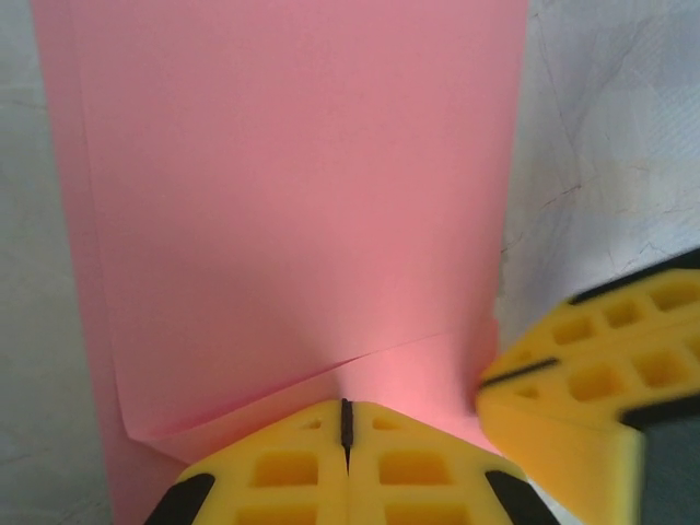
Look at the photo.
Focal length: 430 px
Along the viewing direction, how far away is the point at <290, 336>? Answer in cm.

8.3 centimetres.

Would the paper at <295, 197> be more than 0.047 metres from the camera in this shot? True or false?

True.

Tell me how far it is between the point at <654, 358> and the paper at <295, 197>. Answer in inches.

3.3 inches.

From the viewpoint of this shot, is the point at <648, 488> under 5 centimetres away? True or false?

False.

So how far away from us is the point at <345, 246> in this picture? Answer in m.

0.087 metres.

